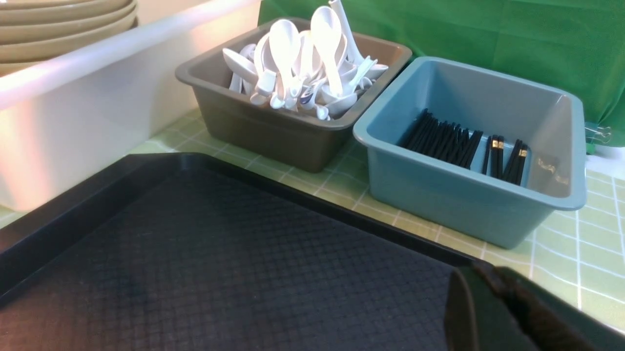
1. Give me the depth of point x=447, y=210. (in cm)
47.1 centimetres, roughly.
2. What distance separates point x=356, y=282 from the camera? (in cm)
It's roughly 41.2 centimetres from the lens.
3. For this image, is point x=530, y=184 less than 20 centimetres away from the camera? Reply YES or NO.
NO
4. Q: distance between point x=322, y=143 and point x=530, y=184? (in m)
About 0.275 metres, straight-line.
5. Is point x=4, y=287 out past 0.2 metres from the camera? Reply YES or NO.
YES
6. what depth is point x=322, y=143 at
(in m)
Looks like 0.500 metres.
